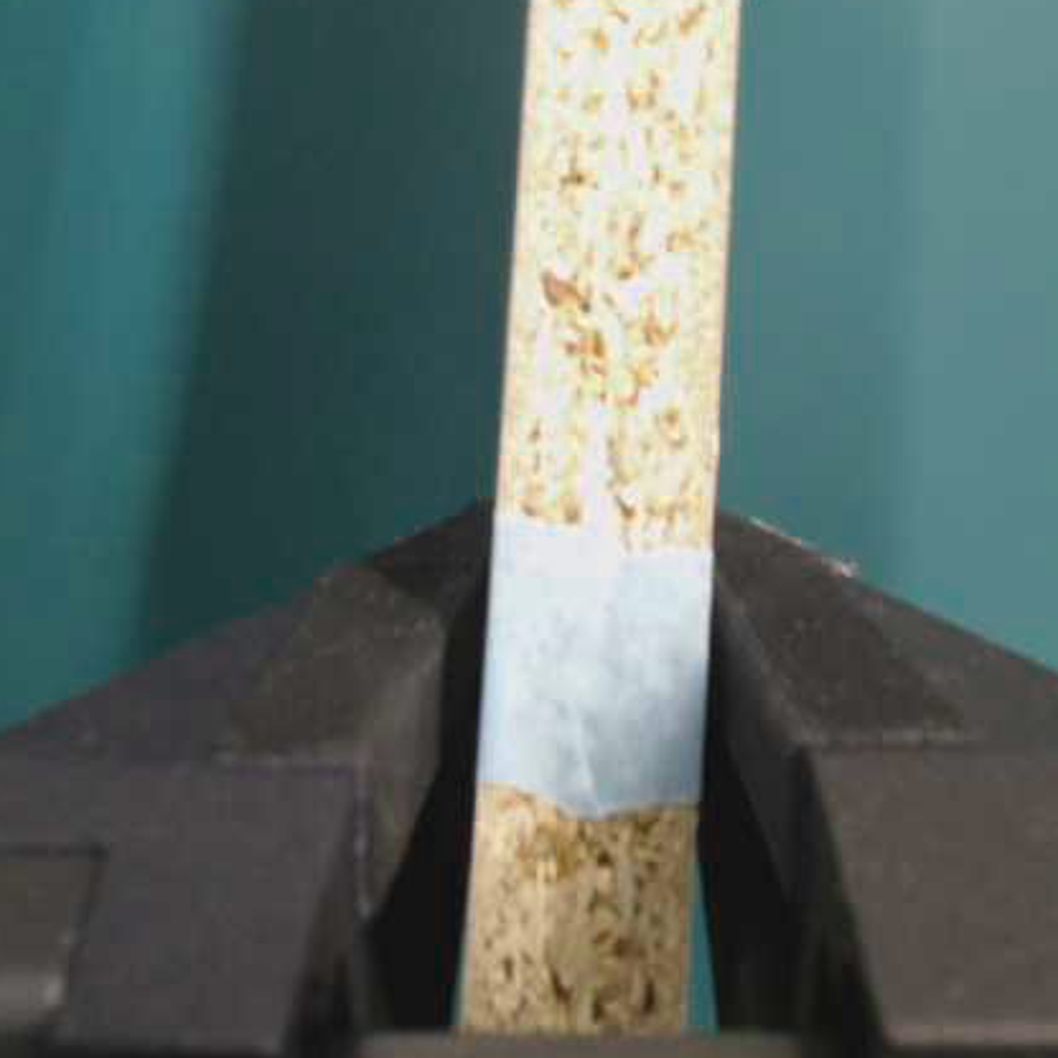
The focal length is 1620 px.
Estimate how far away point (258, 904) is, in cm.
7.2
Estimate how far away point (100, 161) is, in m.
0.193
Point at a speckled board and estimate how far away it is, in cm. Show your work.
Position in the image: (621, 217)
Edge pixels: (499, 451), (717, 465)
Apparent span = √((717 − 499)² + (465 − 451)²) = 218 px
True span ≈ 1.6 cm
Depth = focal length × true span ÷ apparent span = 1620 × 1.6 ÷ 218 = 11.9 cm
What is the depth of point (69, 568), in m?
0.190
